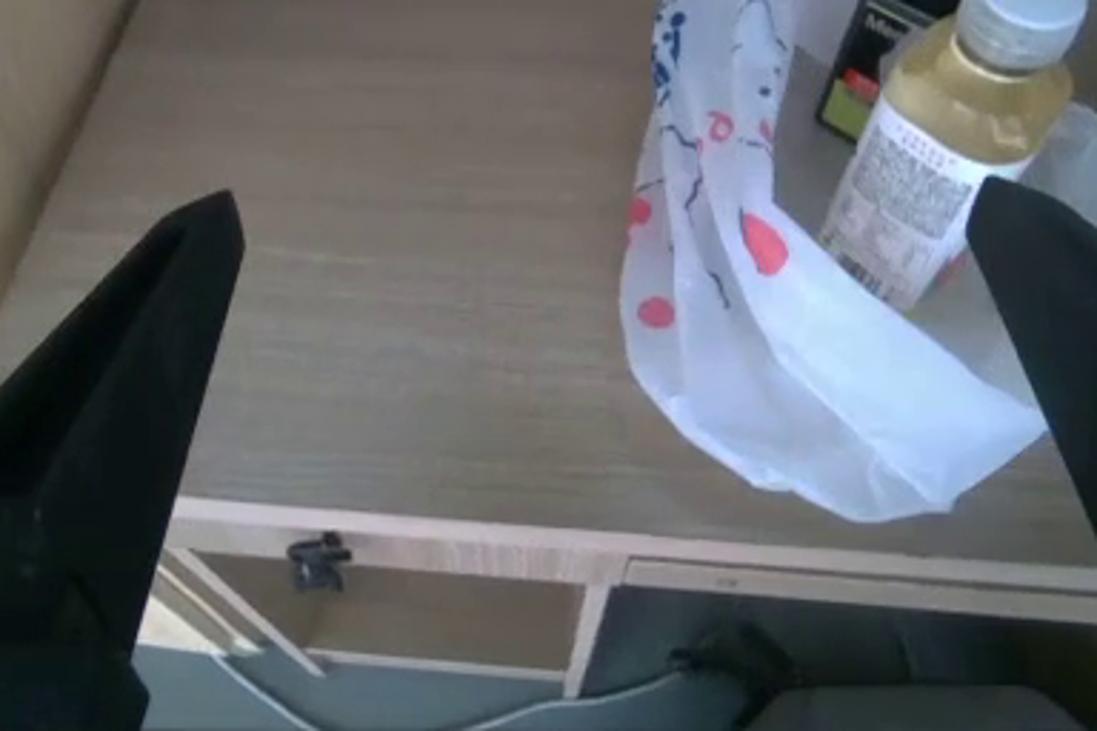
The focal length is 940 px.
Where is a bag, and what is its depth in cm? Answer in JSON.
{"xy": [861, 406], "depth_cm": 36.8}
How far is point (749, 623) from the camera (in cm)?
103.8
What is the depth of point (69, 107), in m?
0.535
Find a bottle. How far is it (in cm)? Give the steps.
Pixel: (981, 81)
Edges: (893, 75), (1021, 171)
Span in pixels = √((1021 − 893)² + (171 − 75)²) = 160 px
Physical span ≈ 6.0 cm
Depth = focal length × physical span / span in pixels = 940 × 6.0 / 160 = 35.2 cm
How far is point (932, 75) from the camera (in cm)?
35.6
